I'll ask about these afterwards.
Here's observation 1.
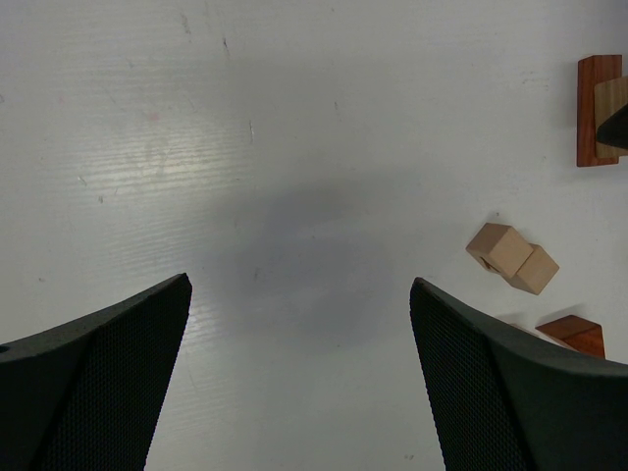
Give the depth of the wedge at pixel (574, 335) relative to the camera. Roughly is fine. Approximately 0.32 m
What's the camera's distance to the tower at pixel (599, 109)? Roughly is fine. Approximately 0.31 m
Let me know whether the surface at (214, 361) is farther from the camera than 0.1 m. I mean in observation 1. Yep
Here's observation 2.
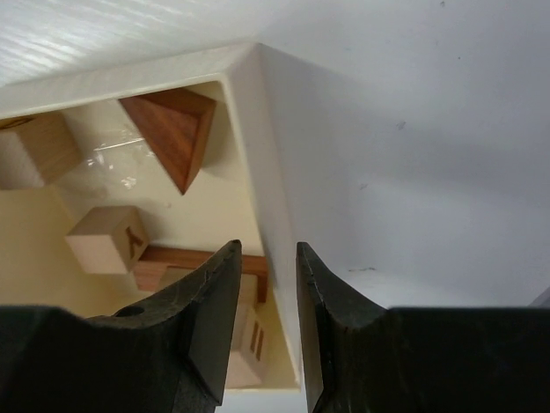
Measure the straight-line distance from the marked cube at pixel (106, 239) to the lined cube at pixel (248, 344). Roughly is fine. Approximately 0.10 m
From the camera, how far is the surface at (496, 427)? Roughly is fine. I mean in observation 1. Approximately 0.08 m
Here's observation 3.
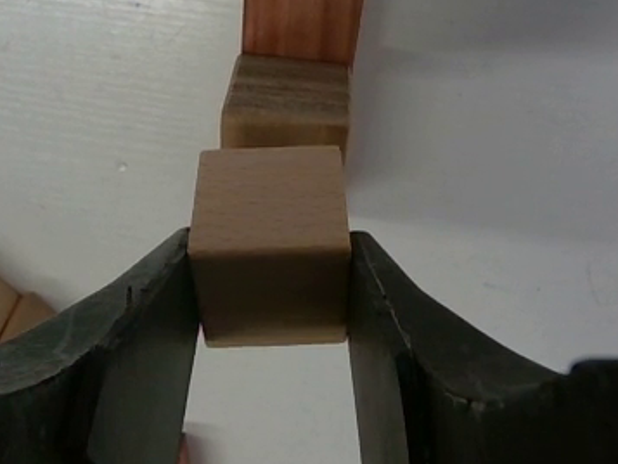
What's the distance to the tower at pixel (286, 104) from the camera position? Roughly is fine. Approximately 0.16 m
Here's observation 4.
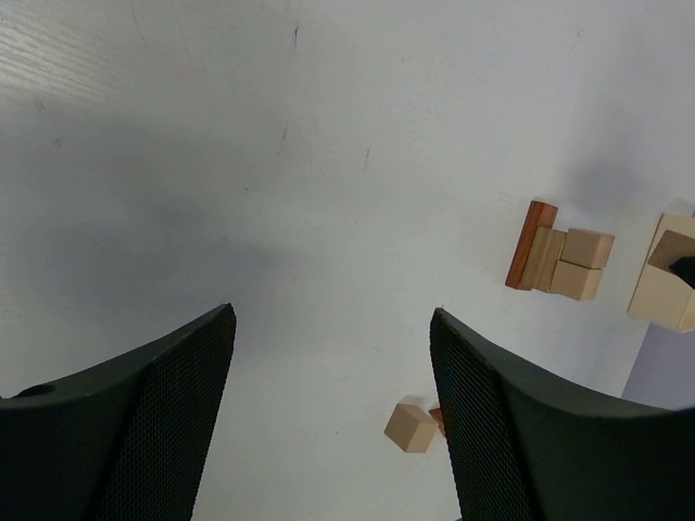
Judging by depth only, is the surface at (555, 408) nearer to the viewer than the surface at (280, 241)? Yep
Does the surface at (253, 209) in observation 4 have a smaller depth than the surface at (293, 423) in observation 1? Yep
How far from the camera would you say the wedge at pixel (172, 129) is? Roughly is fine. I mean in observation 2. Approximately 0.16 m
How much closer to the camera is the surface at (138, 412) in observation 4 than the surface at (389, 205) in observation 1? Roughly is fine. 0.22 m
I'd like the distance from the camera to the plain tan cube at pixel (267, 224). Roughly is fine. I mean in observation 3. Approximately 0.13 m
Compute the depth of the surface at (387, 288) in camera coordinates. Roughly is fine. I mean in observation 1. Approximately 0.31 m
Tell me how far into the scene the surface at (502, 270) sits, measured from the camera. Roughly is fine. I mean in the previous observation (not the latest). Approximately 0.24 m
